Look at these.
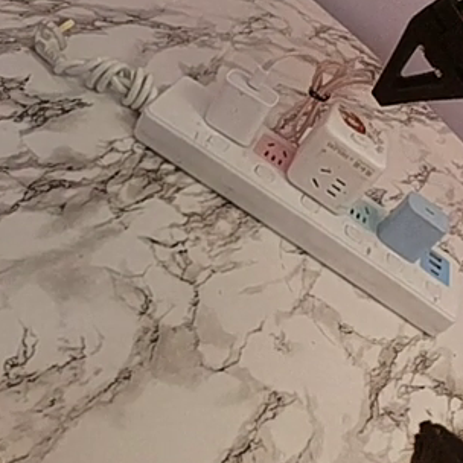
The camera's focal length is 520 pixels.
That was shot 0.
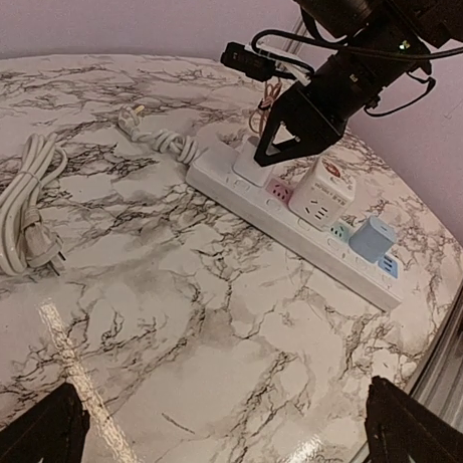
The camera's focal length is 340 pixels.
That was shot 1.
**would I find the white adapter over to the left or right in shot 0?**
right

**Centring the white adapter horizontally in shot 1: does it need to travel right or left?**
left

